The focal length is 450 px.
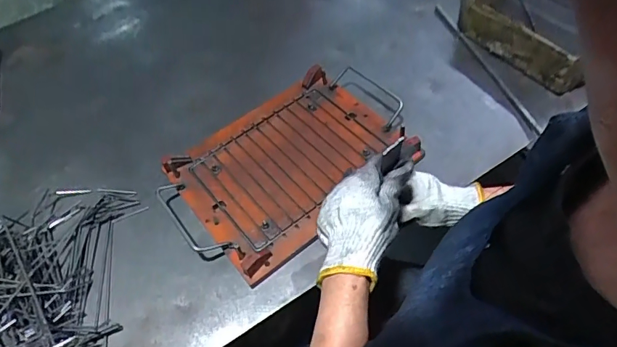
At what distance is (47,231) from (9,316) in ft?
0.481

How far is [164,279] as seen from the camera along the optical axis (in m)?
0.575

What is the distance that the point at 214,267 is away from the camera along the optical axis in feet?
1.913

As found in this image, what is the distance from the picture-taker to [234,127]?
0.704 metres

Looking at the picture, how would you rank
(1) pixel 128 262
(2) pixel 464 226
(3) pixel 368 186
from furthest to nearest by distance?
(1) pixel 128 262
(3) pixel 368 186
(2) pixel 464 226

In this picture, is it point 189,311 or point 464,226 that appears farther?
point 189,311

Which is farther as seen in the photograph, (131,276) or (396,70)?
(396,70)

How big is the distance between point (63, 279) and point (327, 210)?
1.262ft

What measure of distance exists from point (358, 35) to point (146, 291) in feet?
1.996

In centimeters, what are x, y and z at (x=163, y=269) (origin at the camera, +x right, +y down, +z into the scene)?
(-18.8, 12.5, 58.3)

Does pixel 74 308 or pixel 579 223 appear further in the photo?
pixel 74 308

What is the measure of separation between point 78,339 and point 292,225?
0.286 meters

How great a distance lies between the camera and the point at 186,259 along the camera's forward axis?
590 mm

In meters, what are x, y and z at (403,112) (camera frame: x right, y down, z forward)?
(0.142, -0.091, 0.671)

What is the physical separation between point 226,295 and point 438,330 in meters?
0.350

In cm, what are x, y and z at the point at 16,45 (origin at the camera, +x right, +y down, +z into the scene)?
(-70.7, -31.0, 109.1)

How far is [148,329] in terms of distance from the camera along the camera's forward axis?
543 mm

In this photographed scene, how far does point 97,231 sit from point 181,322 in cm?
19.9

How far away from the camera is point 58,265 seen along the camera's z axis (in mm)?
608

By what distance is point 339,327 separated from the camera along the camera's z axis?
36.8cm

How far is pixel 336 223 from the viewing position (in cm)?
43.7

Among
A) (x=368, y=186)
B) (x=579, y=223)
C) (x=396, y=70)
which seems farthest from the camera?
(x=396, y=70)

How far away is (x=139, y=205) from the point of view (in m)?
0.649
